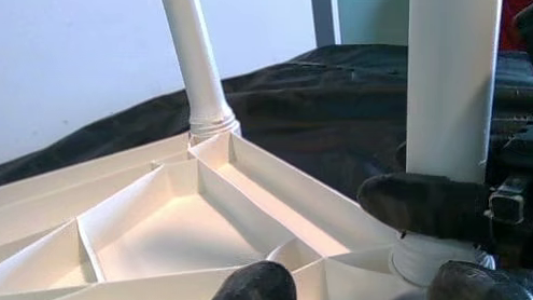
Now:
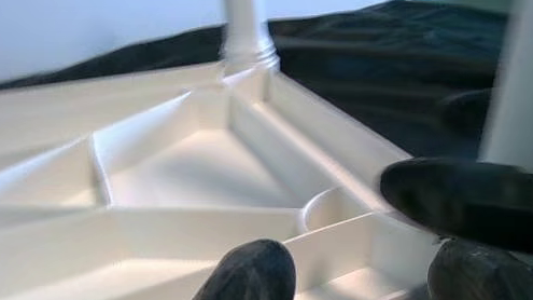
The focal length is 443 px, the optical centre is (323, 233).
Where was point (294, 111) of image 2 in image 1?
[255, 170]
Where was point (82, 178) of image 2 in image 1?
[70, 259]
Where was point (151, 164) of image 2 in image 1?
[133, 235]
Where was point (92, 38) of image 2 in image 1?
[64, 119]
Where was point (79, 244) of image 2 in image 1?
out of view
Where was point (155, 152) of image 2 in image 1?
[136, 224]
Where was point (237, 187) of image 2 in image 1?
[211, 247]
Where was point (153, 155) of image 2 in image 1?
[134, 227]
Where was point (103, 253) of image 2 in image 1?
out of view
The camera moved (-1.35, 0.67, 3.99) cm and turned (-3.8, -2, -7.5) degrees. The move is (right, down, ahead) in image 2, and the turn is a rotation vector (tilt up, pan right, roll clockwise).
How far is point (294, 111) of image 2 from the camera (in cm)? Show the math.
In image 1: (255, 170)
Lens distortion: small
With the camera's turn undone = (255, 170) rotated by (3.8, 2, 7.5) degrees = (281, 133)
Shift in y = 133 - 111 = 22 px
Pixels from centre = 133 - 233 = -100 px
Depth = (focal length * move down - pixels from centre * move ahead) / shift = (443 * 0.67 - (-100) * 3.99) / 22 = (296.81 - (-399)) / 22 = 695.81 / 22 = 31.6 cm
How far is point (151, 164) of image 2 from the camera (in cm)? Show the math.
In image 1: (133, 235)
Lens distortion: small
With the camera's turn undone = (133, 235) rotated by (3.8, 2, 7.5) degrees = (154, 182)
Shift in y = 182 - 164 = 18 px
Pixels from centre = 182 - 233 = -51 px
Depth = (focal length * move down - pixels from centre * move ahead) / shift = (443 * 0.67 - (-51) * 3.99) / 18 = (296.81 - (-203.49)) / 18 = 500.3 / 18 = 27.8 cm
